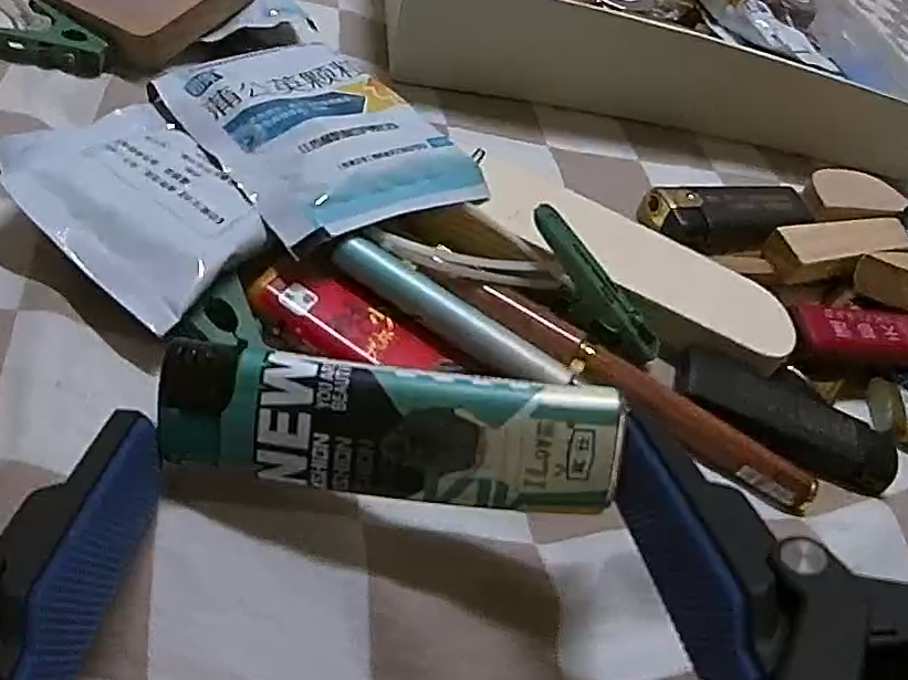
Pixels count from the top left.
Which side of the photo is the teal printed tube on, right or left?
left

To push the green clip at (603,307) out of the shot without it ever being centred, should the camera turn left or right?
left

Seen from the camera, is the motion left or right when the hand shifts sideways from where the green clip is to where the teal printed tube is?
left

